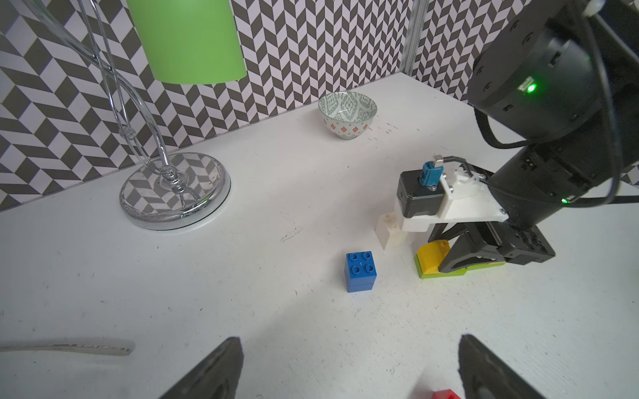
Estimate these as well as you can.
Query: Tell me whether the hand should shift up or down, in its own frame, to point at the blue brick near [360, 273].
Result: Shift down.
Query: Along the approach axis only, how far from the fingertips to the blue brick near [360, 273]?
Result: About 0.136 metres, forward only.
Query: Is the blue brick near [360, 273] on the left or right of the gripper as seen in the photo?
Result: It's right for the blue brick near [360, 273].
